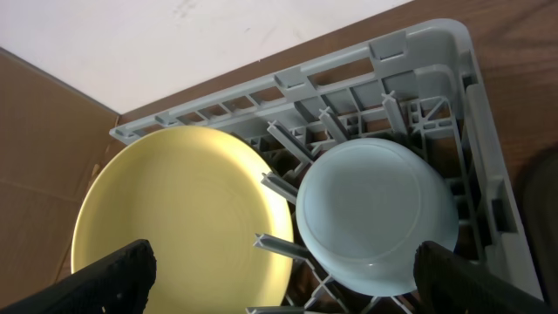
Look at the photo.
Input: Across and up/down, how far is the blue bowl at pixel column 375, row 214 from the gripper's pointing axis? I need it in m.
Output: right by 0.061 m, then down by 0.040 m
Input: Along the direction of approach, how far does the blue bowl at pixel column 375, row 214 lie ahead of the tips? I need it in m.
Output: 0.077 m
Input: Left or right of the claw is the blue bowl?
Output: right
